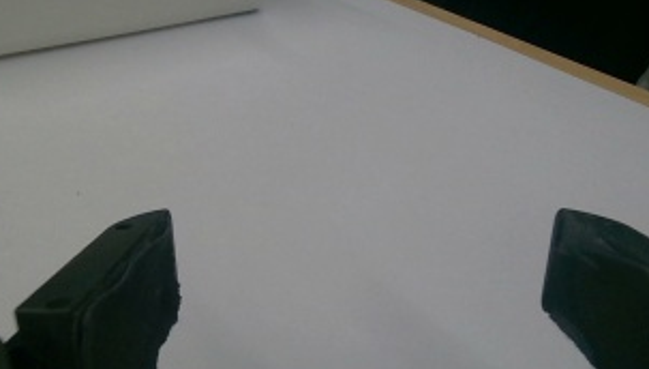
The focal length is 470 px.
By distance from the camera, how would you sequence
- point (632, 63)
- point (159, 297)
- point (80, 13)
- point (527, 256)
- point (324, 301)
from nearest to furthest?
point (159, 297)
point (324, 301)
point (527, 256)
point (80, 13)
point (632, 63)

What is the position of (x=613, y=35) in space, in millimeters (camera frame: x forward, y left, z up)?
(1666, -1018, 523)

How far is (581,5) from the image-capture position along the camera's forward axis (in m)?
1.676

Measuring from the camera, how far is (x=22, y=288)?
0.573 feet

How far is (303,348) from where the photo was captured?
17.0cm

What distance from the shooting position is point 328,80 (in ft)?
1.128

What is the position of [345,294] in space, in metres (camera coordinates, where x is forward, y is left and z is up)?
(0.192, -0.009, -0.046)

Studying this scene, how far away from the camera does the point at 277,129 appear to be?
0.284 meters

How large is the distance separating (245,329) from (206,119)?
150mm

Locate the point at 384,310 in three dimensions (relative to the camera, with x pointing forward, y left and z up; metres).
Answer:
(0.188, -0.024, -0.051)

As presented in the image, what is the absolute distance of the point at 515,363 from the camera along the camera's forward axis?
0.578 ft

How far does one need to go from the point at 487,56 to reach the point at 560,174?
173 millimetres

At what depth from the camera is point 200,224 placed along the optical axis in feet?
0.700

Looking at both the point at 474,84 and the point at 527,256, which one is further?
the point at 474,84

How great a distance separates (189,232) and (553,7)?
1.872 m

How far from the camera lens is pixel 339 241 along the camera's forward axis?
216 mm

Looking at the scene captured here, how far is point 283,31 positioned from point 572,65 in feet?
0.996

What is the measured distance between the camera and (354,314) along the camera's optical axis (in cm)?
18.5

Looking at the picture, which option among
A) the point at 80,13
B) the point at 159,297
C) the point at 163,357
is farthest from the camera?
the point at 80,13

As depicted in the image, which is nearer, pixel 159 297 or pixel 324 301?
pixel 159 297

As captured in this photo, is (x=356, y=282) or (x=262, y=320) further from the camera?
(x=356, y=282)

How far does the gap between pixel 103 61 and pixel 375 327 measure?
264 mm

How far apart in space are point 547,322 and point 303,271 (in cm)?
10.5
